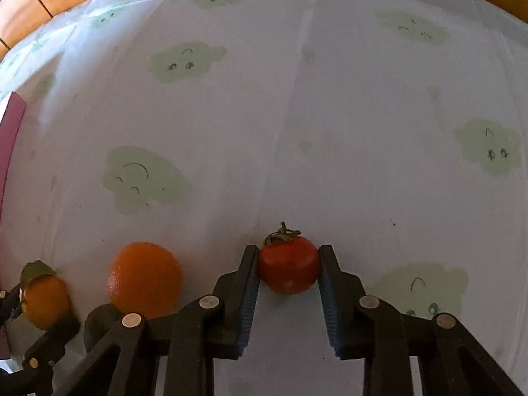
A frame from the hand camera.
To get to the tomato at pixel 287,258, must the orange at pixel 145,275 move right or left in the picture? right
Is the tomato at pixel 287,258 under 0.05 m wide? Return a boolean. true
